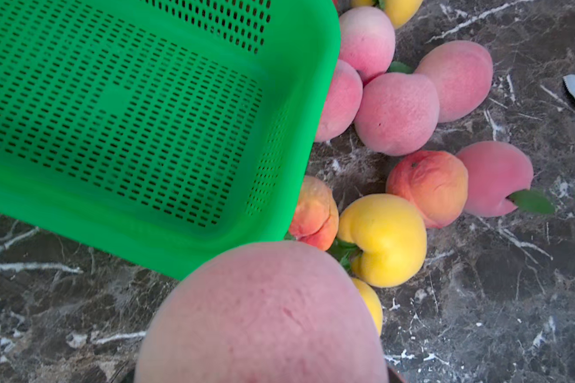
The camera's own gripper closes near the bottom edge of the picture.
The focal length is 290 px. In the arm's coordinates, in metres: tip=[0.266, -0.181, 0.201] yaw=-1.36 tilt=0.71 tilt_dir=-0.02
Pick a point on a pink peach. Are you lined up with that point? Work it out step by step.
Pink peach: at (260, 351)
Going straight down, the gripper lands at: (258, 380)
Gap right in the image ≈ -0.005 m
Gap up in the image ≈ 0.014 m
Image right, in the arm's axes = (cos(yaw), sin(yaw)) = (cos(-1.36), sin(-1.36)) = (0.209, -0.978)
Image up, in the arm's axes = (-sin(yaw), cos(yaw)) = (0.978, 0.209)
Move = gap right × image right + gap up × image up = -0.005 × (0.209, -0.978) + 0.014 × (0.978, 0.209) = (0.013, 0.008) m
New position = tip + move = (0.266, -0.181) + (0.013, 0.008) = (0.279, -0.173) m
Length of the move = √(0.013² + 0.008²) = 0.015 m
Lined up (within 0.02 m)? 0.015 < 0.02, so yes
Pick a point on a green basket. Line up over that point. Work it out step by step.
Green basket: at (314, 90)
Going straight down, the gripper lands at: (258, 380)
Gap right in the image ≈ 0.065 m
Gap up in the image ≈ 0.171 m
Image right, in the arm's axes = (cos(yaw), sin(yaw)) = (cos(-1.36), sin(-1.36)) = (0.209, -0.978)
Image up, in the arm's axes = (-sin(yaw), cos(yaw)) = (0.978, 0.209)
Move = gap right × image right + gap up × image up = 0.065 × (0.209, -0.978) + 0.171 × (0.978, 0.209) = (0.181, -0.028) m
New position = tip + move = (0.266, -0.181) + (0.181, -0.028) = (0.447, -0.209) m
Length of the move = √(0.181² + (-0.028)²) = 0.183 m
Already lined up (within 0.02 m)? 0.183 ≥ 0.02, so no
